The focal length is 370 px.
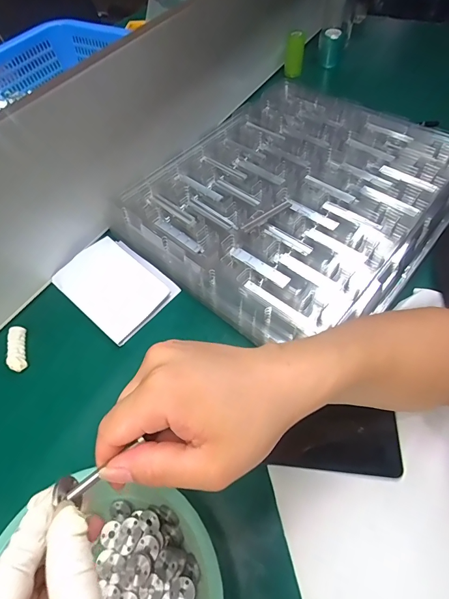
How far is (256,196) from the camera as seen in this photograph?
0.53 metres

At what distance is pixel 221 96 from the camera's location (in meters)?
0.79

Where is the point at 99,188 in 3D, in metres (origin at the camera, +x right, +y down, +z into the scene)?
(-0.194, -0.175, 0.553)

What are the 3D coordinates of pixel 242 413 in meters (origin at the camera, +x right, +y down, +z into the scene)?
(0.010, 0.062, 0.209)

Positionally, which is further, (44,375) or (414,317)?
(44,375)

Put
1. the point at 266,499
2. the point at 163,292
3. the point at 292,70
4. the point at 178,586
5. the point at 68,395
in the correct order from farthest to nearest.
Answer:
the point at 292,70, the point at 163,292, the point at 68,395, the point at 266,499, the point at 178,586

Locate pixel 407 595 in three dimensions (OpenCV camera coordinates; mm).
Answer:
(146, 234, 314)

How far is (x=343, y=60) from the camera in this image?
2.679 feet

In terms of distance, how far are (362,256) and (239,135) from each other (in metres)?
0.31

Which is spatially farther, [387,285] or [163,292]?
[163,292]

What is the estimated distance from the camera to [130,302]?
1.587 feet

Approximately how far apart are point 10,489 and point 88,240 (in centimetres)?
32.2

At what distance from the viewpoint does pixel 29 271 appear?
508 millimetres

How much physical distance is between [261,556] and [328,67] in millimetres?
935

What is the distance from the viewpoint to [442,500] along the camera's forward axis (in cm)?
34.5

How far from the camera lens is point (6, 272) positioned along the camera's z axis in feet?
1.62

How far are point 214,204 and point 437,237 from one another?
29.9 cm

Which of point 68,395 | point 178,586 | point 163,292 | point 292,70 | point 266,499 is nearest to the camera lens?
point 178,586

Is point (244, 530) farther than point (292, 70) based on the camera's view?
No

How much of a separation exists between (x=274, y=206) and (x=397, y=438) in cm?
30.7

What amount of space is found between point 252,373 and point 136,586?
9.65 inches

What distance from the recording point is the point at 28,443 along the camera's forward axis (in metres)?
0.40

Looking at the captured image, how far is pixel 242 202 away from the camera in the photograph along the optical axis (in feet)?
1.68
